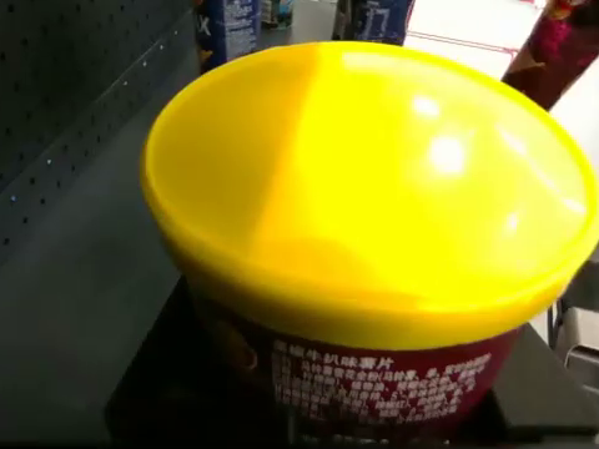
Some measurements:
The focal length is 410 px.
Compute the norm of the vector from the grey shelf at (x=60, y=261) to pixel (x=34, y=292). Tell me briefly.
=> 1.3 inches or so.
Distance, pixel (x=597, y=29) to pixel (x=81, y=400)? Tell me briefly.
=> Estimated: 21.0 inches.
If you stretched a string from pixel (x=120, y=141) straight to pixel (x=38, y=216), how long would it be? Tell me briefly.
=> Somewhere around 4.9 inches.
